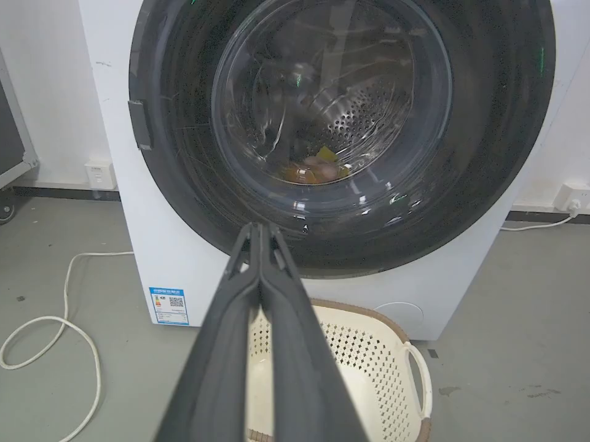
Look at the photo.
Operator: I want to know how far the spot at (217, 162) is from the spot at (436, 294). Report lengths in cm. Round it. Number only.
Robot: 46
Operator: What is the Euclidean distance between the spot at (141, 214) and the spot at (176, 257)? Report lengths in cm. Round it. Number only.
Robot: 10
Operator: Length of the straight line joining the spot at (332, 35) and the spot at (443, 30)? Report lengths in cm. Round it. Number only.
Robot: 12
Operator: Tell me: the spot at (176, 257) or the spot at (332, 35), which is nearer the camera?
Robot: spot at (332, 35)
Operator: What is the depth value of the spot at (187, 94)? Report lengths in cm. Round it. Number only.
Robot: 37
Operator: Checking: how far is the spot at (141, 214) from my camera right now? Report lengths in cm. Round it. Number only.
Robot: 47
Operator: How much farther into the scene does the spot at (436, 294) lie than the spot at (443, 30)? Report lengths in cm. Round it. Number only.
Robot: 25
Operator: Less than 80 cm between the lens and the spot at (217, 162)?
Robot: yes
